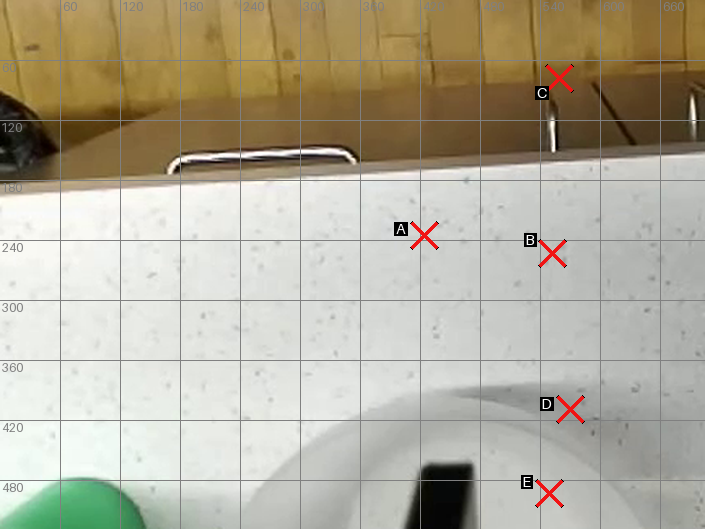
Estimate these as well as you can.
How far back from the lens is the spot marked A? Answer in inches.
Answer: approx. 21.9 inches
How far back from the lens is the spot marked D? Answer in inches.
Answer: approx. 22.4 inches
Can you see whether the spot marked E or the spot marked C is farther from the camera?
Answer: the spot marked C
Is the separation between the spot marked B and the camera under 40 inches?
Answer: yes
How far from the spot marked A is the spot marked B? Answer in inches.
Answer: approx. 2.4 inches
